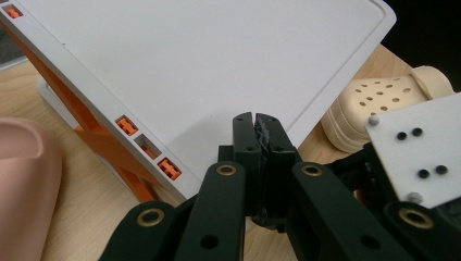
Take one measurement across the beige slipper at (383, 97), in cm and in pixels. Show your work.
Real size ~ 16.4 cm
Endpoints: (325, 133), (434, 67)
Apparent size = sqrt((434 - 325)**2 + (133 - 67)**2) = 127 px
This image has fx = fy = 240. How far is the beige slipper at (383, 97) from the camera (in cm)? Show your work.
Depth = focal length * real size / apparent size = 240 * 16.4 / 127 = 31.0 cm
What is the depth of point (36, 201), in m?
0.195
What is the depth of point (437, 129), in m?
0.128
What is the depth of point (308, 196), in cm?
6.1
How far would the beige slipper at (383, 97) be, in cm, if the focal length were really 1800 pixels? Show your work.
Depth = focal length * real size / apparent size = 1800 * 16.4 / 127 = 232.4 cm
